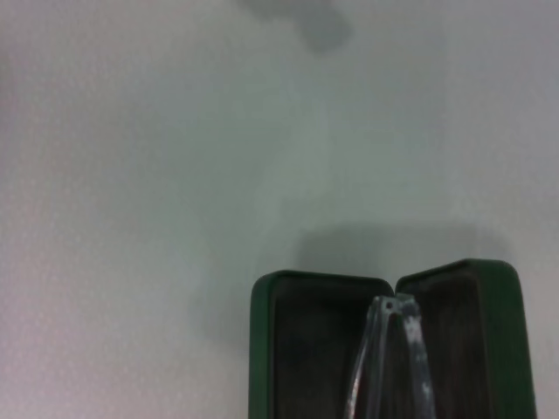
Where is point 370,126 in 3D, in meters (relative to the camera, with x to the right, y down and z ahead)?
(0.047, -0.046, 0.289)

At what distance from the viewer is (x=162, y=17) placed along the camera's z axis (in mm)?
274

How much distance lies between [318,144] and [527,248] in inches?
5.04

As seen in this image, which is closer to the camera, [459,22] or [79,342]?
[79,342]

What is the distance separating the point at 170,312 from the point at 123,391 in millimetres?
37

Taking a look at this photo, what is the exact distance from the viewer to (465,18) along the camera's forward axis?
0.32 metres

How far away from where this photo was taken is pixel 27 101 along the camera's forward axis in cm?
24.6

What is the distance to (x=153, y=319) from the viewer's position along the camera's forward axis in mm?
235

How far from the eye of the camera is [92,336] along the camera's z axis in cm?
22.7

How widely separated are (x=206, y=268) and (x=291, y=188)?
5.9 cm

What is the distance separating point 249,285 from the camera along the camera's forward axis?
249 millimetres

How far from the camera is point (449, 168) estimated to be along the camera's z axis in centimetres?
29.4

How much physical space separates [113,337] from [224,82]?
13.5cm

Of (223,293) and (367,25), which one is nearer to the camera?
(223,293)

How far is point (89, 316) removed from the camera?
229mm

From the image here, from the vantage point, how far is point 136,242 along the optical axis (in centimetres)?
24.2

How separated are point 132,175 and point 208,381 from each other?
101mm

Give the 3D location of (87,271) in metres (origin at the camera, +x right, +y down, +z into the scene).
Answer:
(-0.087, 0.026, 0.233)

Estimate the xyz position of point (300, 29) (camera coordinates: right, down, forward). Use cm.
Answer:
(0.9, -10.0, 29.3)

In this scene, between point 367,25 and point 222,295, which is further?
point 367,25

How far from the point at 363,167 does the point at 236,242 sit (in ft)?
0.27
